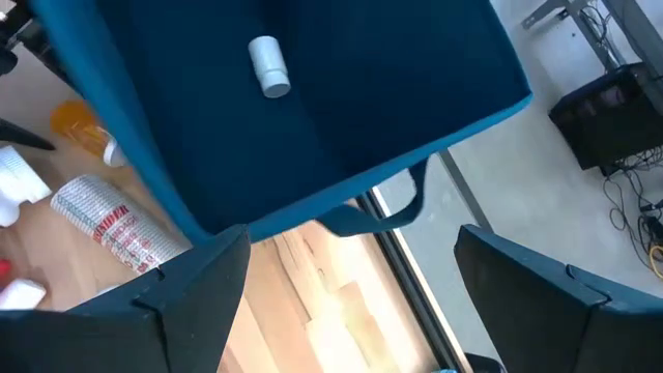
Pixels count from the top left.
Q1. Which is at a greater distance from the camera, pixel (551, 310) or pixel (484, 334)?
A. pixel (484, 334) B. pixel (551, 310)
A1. A

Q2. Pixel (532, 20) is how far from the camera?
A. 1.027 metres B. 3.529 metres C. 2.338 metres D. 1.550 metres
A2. C

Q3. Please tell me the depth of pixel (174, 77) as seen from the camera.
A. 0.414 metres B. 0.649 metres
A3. A

